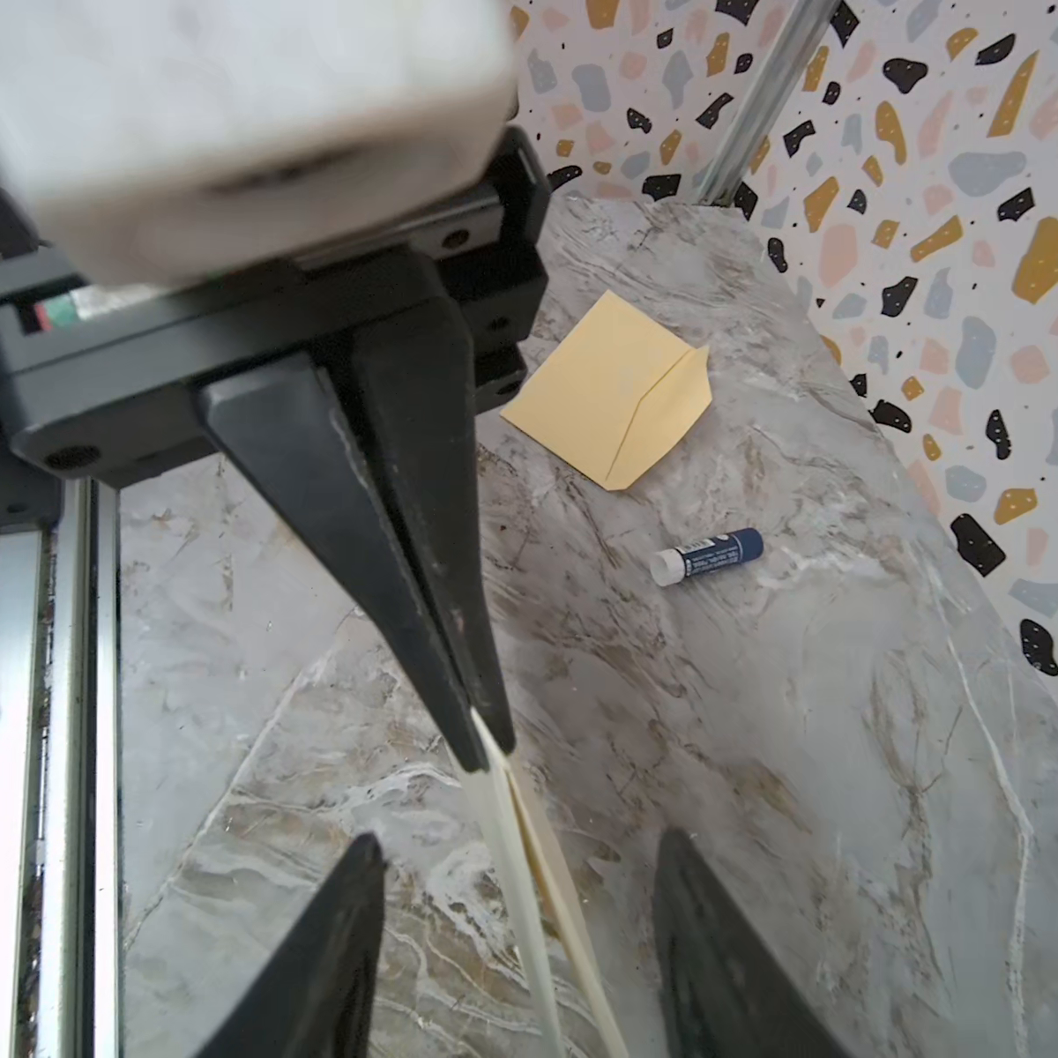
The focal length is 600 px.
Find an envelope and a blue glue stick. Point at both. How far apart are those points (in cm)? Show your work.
Envelope: pixel (614, 398), depth ≈ 55.2 cm
Blue glue stick: pixel (731, 548), depth ≈ 47.4 cm
Difference in the image plane ≈ 15.1 cm
Depth difference = 55.2 - 47.4 = 7.8 cm
Total distance = sqrt(difference in the image plane^2 + depth difference^2) = sqrt(15.1^2 + 7.8^2) = 17.0 cm
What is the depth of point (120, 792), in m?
0.314
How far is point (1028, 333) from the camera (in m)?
0.533
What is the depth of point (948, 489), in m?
0.611
